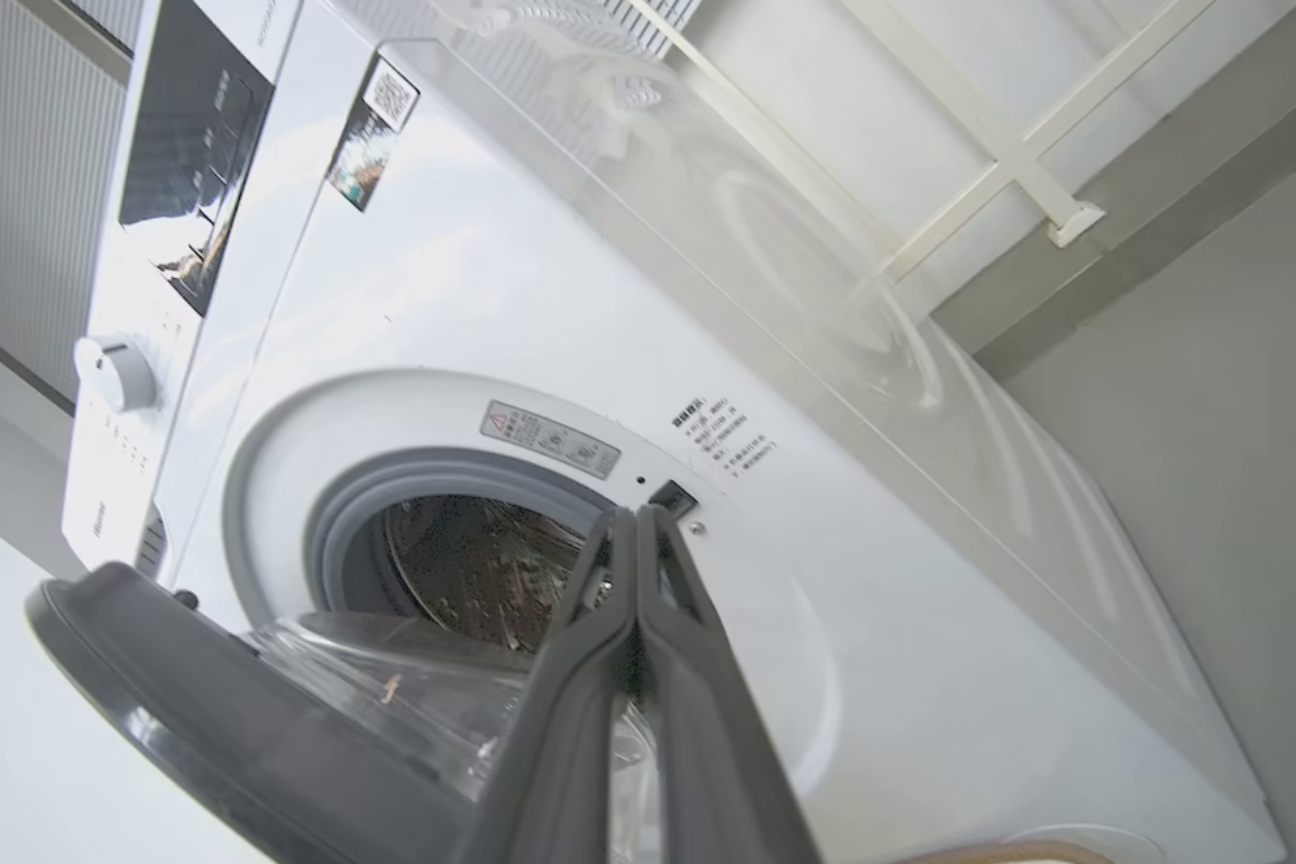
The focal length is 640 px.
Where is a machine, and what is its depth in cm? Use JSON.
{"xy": [484, 316], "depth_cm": 32.7}
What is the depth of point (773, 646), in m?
0.42
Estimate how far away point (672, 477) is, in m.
0.37
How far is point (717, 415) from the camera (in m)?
0.32
